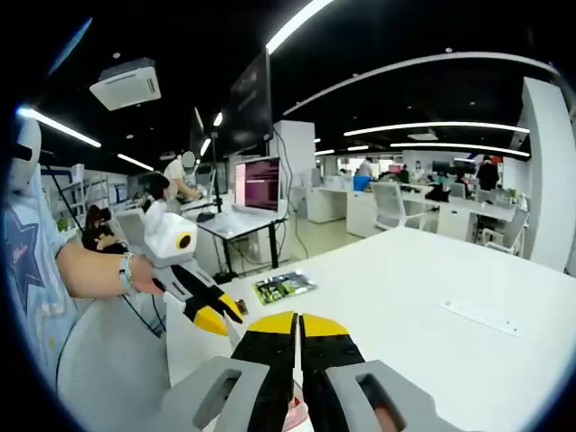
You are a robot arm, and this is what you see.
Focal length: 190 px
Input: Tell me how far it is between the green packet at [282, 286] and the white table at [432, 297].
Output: 41.6 cm.
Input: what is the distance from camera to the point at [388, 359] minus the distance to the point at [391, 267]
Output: -32.3 cm.
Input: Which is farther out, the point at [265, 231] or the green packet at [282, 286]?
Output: The point at [265, 231].
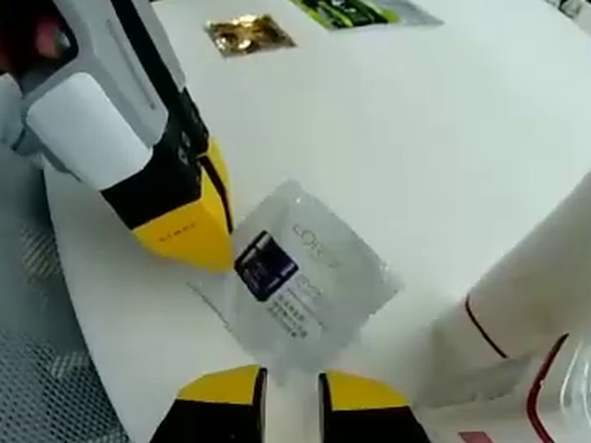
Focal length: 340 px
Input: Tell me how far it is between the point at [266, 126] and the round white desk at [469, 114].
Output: 16.1 cm.
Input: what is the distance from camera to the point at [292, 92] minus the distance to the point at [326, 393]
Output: 13.0 cm.
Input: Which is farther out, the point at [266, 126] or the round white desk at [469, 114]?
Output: The round white desk at [469, 114].
